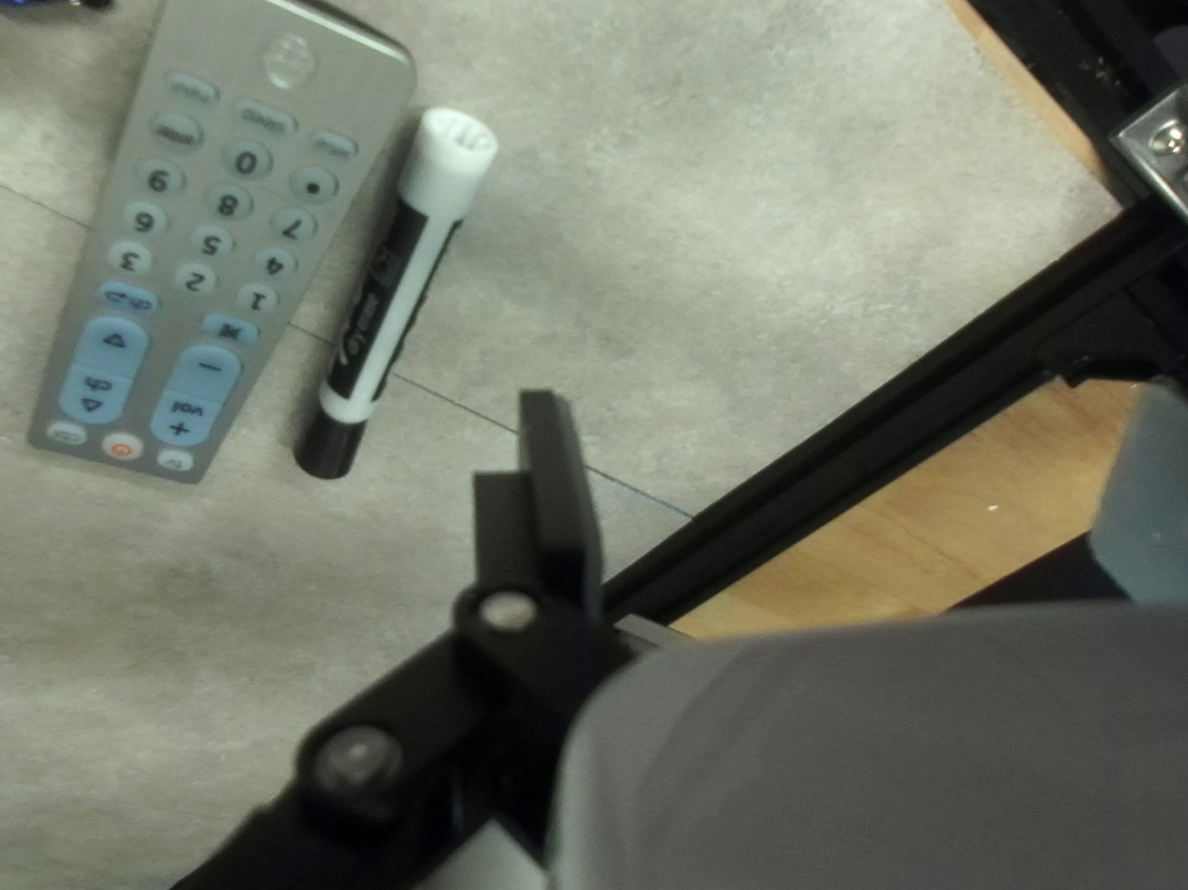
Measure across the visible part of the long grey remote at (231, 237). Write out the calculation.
True size ~ 4.7 cm
Edge pixels: (103, 196), (317, 265)
Size in pixels = sqrt((317 - 103)**2 + (265 - 196)**2) = 225 px
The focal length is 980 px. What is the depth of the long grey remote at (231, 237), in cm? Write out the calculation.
Distance = focal length * true size / size in pixels = 980 * 4.7 / 225 = 20.5 cm
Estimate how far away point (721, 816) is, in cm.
6.9
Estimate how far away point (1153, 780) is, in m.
0.068
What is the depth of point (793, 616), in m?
0.400
